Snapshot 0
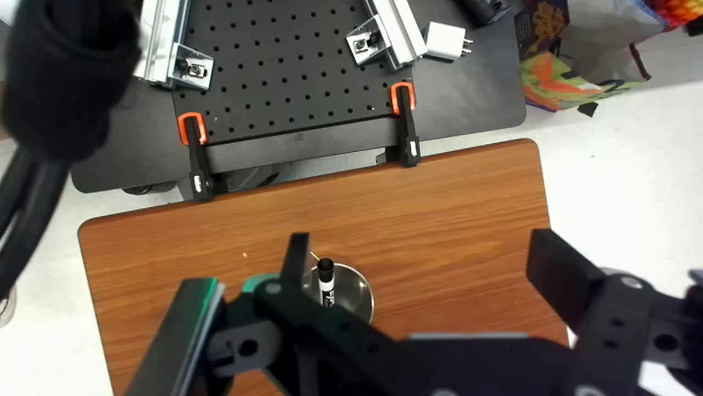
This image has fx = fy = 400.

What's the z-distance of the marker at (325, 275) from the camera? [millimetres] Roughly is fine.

484 millimetres from the camera.

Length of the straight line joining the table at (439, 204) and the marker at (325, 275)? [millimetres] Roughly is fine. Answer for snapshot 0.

Best guess: 180 millimetres.

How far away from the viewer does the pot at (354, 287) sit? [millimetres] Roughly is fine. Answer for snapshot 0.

520 millimetres, roughly.

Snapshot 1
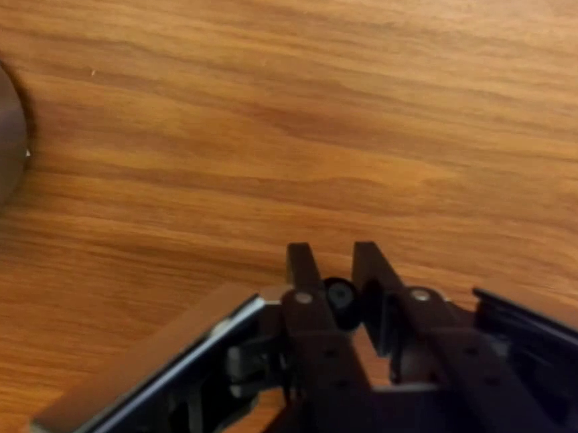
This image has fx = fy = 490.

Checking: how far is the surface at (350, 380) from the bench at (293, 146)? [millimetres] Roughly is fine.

They're about 156 millimetres apart.

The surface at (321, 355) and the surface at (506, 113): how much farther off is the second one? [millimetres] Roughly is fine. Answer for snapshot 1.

That's about 131 millimetres.

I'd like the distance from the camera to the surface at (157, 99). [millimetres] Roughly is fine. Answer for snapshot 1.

Approximately 230 millimetres.

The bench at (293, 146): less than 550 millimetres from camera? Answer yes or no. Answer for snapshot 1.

Yes

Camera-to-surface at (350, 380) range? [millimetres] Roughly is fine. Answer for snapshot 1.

92 millimetres.

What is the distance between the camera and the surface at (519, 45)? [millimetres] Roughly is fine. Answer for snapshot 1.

That's 224 millimetres.

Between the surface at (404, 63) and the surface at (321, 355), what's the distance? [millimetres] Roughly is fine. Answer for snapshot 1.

Close to 165 millimetres.

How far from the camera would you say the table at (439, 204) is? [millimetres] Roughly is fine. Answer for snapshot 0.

About 538 millimetres from the camera.

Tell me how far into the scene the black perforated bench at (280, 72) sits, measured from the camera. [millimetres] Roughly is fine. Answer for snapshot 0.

517 millimetres from the camera.

